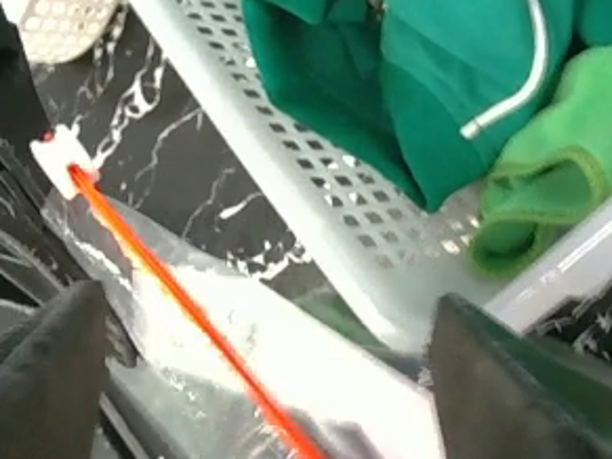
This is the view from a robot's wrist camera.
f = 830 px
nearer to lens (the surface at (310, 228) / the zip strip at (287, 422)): The zip strip at (287, 422)
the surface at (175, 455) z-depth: 48 cm
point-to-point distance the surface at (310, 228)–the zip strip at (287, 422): 14 cm
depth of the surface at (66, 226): 20 cm
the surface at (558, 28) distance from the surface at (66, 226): 19 cm
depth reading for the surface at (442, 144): 32 cm
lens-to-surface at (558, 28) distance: 29 cm
